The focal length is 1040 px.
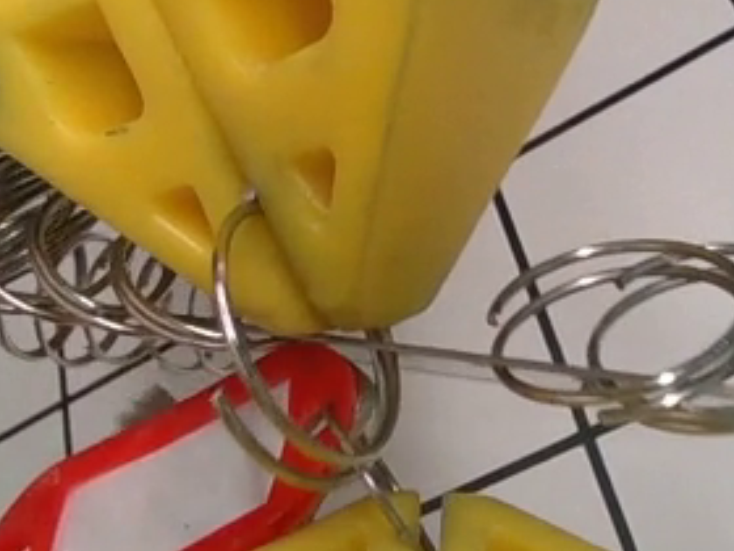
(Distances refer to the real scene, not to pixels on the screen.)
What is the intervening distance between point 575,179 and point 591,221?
0.054ft

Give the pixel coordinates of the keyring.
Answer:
[19,253]

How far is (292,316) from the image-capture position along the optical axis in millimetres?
88

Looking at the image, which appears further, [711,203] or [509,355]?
[509,355]

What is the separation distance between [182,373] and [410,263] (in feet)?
1.044

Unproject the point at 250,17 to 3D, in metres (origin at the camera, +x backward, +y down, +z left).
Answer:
(-0.080, -0.020, 0.009)

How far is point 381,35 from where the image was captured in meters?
0.072

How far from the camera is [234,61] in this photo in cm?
7.9

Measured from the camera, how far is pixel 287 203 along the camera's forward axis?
0.270 feet

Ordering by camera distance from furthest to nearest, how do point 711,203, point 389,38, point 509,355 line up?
1. point 509,355
2. point 711,203
3. point 389,38

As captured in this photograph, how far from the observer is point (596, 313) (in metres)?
0.320

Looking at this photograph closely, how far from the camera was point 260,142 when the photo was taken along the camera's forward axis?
8.1cm

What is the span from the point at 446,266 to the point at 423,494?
0.250 metres

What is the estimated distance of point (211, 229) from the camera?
89mm

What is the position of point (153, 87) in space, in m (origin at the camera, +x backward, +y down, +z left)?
(-0.082, -0.015, 0.017)

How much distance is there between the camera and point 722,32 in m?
0.326

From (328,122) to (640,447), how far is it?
246mm

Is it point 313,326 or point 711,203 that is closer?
point 313,326
